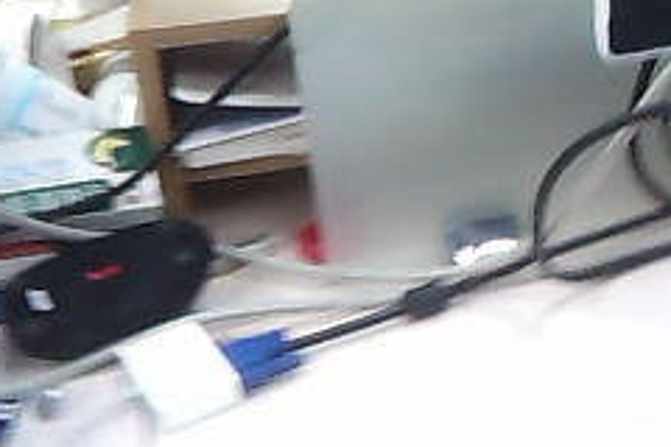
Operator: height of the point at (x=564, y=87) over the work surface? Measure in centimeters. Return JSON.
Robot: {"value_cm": 8.6}
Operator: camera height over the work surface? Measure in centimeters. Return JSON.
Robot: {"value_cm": 35.6}
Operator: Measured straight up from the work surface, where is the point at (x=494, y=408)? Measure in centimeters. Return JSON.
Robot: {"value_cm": 0.0}
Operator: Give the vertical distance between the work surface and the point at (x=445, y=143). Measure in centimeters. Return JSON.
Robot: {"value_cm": 6.3}
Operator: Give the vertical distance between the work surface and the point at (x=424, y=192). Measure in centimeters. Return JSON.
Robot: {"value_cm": 3.7}
